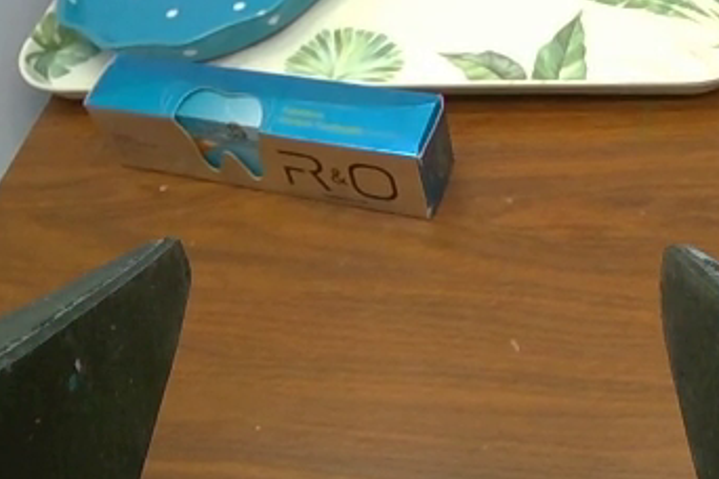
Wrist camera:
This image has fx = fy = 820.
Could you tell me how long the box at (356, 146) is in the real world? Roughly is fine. Around 0.19 metres
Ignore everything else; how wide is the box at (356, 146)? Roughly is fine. Around 0.06 metres
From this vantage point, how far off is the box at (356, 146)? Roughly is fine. Around 0.38 metres
